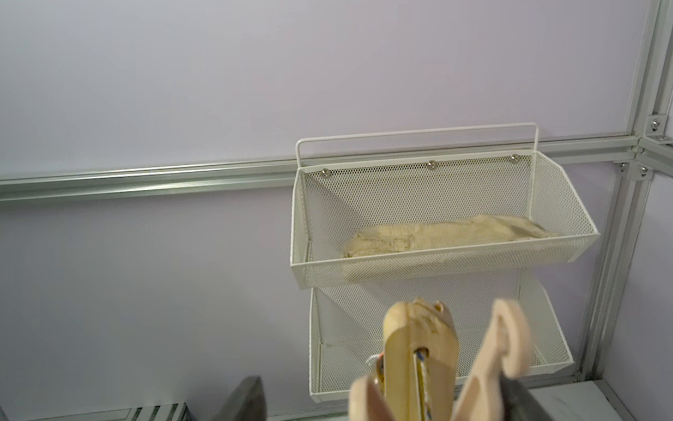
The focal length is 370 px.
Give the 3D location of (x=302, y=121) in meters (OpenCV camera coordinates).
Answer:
(-0.042, -0.109, 0.479)

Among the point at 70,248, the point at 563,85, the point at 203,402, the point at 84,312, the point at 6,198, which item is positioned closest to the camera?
the point at 563,85

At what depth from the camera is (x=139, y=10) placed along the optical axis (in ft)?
1.410

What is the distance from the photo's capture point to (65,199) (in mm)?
503

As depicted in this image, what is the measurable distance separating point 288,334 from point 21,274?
1.253 ft

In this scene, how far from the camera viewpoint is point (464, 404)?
88 millimetres

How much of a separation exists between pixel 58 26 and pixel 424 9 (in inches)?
16.61

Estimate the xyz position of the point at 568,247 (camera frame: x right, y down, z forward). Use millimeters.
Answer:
(252, 37, 376)

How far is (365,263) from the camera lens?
1.252 ft

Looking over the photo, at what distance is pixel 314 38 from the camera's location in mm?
438

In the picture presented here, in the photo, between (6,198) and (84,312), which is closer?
(6,198)

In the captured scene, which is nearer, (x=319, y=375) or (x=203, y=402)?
(x=319, y=375)

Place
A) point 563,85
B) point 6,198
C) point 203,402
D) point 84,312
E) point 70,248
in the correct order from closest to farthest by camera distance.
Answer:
point 563,85 < point 6,198 < point 70,248 < point 84,312 < point 203,402

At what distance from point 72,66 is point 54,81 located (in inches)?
1.15

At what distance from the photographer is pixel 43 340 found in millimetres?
623

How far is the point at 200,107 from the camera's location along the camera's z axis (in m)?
0.474

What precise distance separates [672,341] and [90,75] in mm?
828

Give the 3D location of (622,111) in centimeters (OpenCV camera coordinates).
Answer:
(40.3, -12.9, 46.7)

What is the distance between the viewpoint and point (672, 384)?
48.8 cm

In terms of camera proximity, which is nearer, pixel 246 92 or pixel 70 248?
pixel 246 92

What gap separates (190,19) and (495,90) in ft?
1.265

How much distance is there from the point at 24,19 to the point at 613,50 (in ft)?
2.344

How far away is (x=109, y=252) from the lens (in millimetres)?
557
